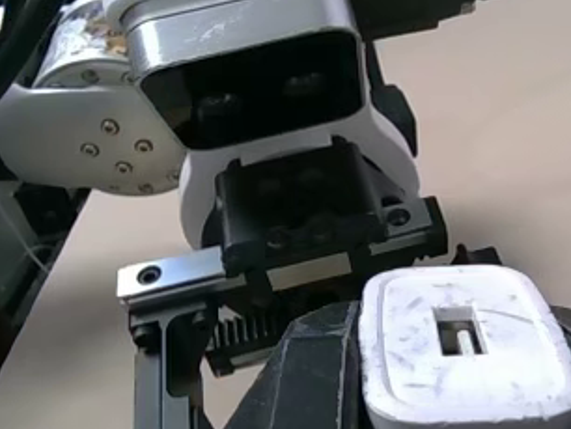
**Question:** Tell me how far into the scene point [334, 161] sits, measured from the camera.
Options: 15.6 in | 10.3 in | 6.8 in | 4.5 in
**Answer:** 6.8 in

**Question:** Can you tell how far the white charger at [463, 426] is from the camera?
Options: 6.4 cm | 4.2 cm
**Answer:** 6.4 cm

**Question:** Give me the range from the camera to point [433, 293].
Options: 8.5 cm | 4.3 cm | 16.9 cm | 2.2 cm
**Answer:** 8.5 cm

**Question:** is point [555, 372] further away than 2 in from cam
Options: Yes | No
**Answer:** Yes

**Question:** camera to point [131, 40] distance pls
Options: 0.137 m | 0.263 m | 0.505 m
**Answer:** 0.137 m

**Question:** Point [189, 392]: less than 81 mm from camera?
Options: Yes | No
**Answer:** No

